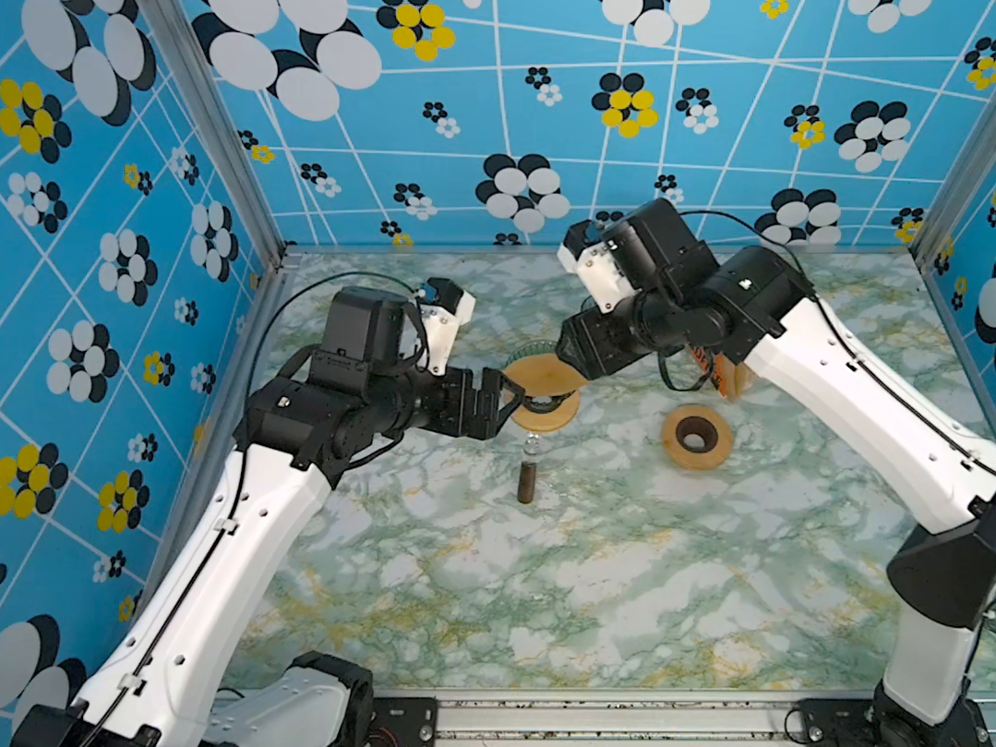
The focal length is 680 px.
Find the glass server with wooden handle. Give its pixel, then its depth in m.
(527, 470), 0.876 m
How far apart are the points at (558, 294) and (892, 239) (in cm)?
62.6
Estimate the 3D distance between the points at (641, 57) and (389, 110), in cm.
39.4
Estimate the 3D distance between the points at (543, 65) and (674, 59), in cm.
19.2
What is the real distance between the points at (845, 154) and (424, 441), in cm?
81.2
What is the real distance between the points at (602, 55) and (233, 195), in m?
0.649
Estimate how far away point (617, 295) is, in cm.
66.5
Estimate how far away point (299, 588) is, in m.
0.861
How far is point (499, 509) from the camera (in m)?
0.923
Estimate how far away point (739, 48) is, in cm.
98.1
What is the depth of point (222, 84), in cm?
101.0
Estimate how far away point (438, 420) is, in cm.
64.8
